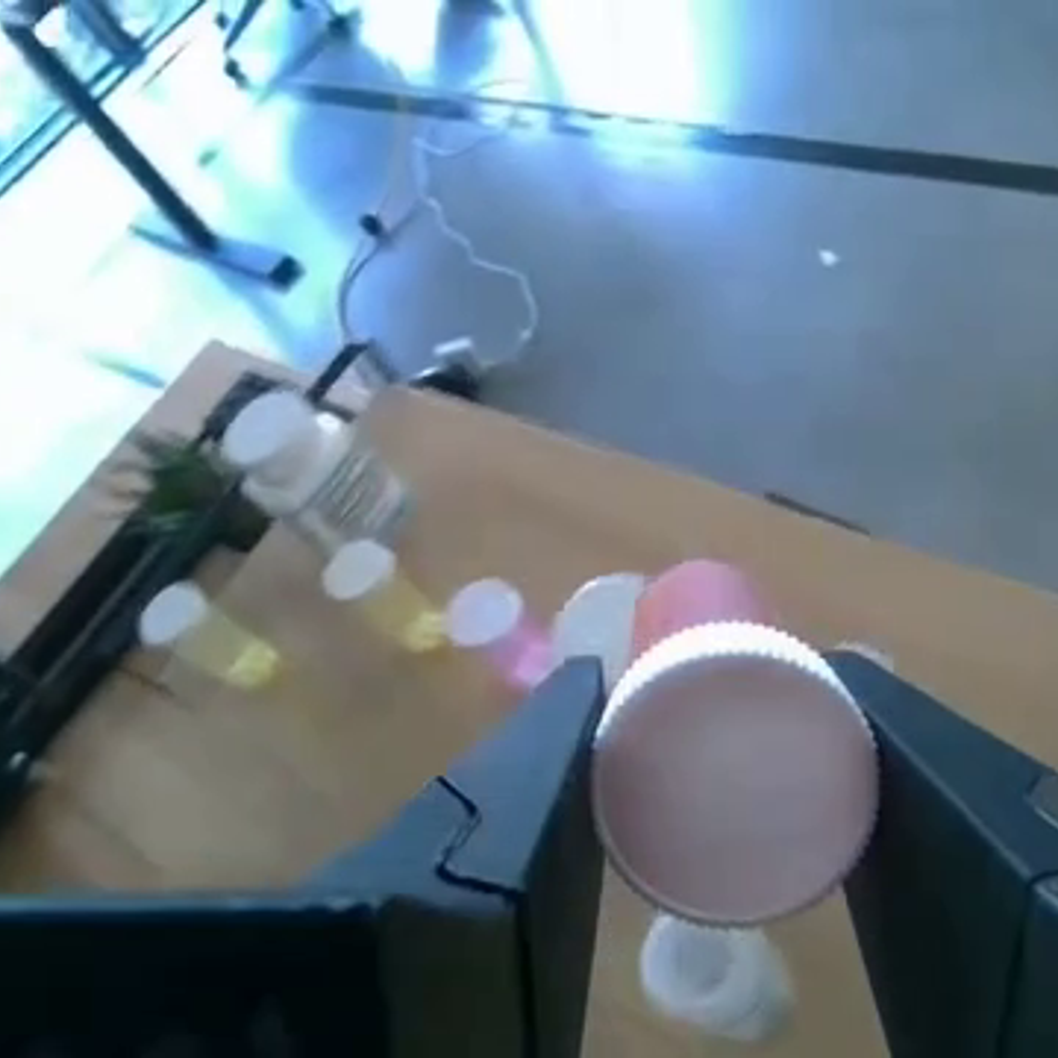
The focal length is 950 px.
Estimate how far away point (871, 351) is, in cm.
170.9
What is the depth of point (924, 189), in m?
1.886
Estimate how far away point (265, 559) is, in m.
0.481
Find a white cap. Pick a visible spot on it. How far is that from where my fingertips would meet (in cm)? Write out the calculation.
Where the fingertips would meet: at (722, 695), depth ≈ 10.9 cm
White cap: at (177, 606), depth ≈ 39.8 cm
Ahead = object depth - fingertip depth = 39.8 - 10.9 = 28.9 cm
Right of the fingertips ≈ -20.1 cm
Down from the fingertips ≈ 1.2 cm
Straight-line distance = √(ahead² + right² + down²) = √(28.9² + (-20.1)² + 1.2²) = 35.2 cm
